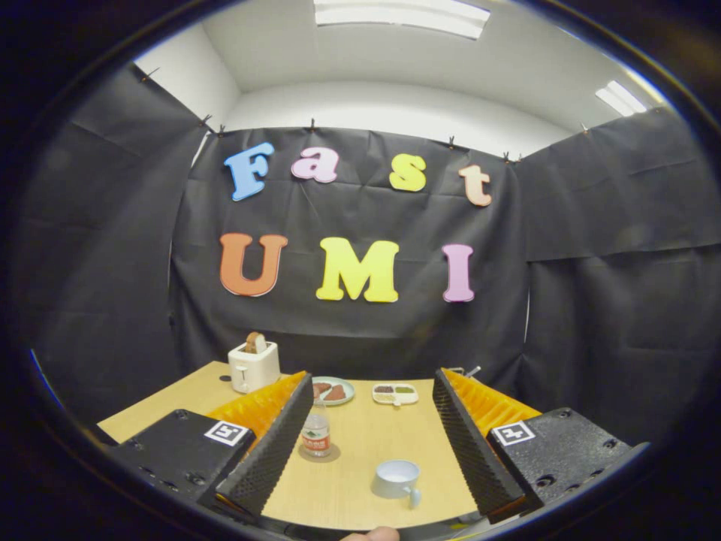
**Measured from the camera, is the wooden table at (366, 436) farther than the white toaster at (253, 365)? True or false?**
False.

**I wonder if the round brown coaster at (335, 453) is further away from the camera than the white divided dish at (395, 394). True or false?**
False.

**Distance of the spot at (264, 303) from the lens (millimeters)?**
987 mm.

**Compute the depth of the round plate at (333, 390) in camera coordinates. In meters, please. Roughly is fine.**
0.73 m.

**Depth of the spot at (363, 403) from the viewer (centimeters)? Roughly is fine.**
69 cm.

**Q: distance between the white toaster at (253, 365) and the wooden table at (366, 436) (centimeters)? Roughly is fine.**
41 cm.

